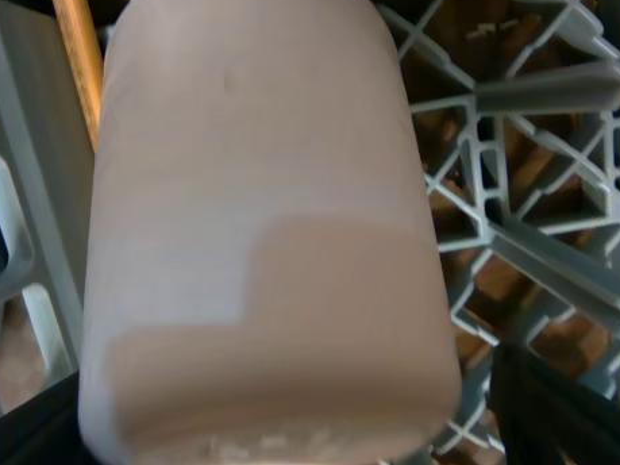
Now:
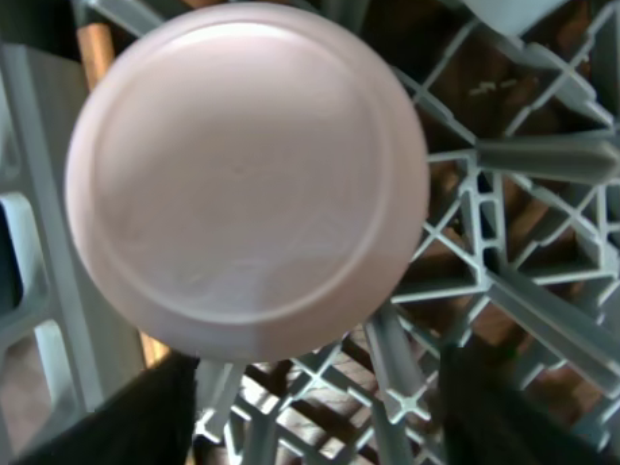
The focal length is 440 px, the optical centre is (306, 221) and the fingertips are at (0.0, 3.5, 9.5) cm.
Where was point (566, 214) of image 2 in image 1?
[571, 158]
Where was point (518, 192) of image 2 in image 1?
[520, 140]
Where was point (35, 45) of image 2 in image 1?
out of view
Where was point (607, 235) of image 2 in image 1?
[614, 181]
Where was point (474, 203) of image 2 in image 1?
[474, 152]
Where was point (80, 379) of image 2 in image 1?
[70, 338]
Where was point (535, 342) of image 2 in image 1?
[541, 293]
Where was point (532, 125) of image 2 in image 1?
[534, 65]
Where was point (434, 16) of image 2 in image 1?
out of view
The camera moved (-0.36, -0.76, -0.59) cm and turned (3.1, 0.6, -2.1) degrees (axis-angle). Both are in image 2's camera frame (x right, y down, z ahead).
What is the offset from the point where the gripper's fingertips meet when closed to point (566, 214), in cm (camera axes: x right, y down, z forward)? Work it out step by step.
Match in image 1: (571, 158)
Lens distortion: small
With the camera's turn undone = (571, 158) rotated by (-3.1, -0.6, 2.1) degrees = (565, 192)
Shift in y = 192 − 214 = -22 px
Pixels from centre = 192 − 221 = -29 px
Depth = (focal length × move down − pixels from centre × move ahead) ÷ shift = (440 × (-0.76) − (-29) × (-0.59)) ÷ (-22) = (-334.4 − 17.11) ÷ (-22) = -351.51 ÷ (-22) = 16.0 cm
Right of the camera = (x − centre x) × depth ÷ focal length = (566 − 306) × 16.0 ÷ 440 = 9.5 cm
Down from the camera = (y − centre y) × depth ÷ focal length = (214 − 221) × 16.0 ÷ 440 = -0.3 cm
Offset = (right, down, depth) − fingertips = (9.5, -0.3, 16.0) − (0.0, 3.5, 9.5) = (9.5, -3.8, 6.5) cm
Would closing now pinch that exact spot? no
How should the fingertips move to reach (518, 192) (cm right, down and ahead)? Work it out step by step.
Match in image 1: (520, 140)
Lens distortion: small
With the camera's turn undone = (520, 140) rotated by (-3.1, -0.6, 2.1) degrees = (515, 172)
Shift in y = 172 − 192 = -20 px
Pixels from centre = 172 − 221 = -49 px
Depth = (focal length × move down − pixels from centre × move ahead) ÷ shift = (440 × (-0.76) − (-49) × (-0.59)) ÷ (-20) = (-334.4 − 28.91) ÷ (-20) = -363.31 ÷ (-20) = 18.2 cm
Right of the camera = (x − centre x) × depth ÷ focal length = (518 − 306) × 18.2 ÷ 440 = 8.8 cm
Down from the camera = (y − centre y) × depth ÷ focal length = (192 − 221) × 18.2 ÷ 440 = -1.2 cm
Offset = (right, down, depth) − fingertips = (8.8, -1.2, 18.2) − (0.0, 3.5, 9.5) = (8.8, -4.7, 8.7) cm
Would closing now pinch that exact spot? no
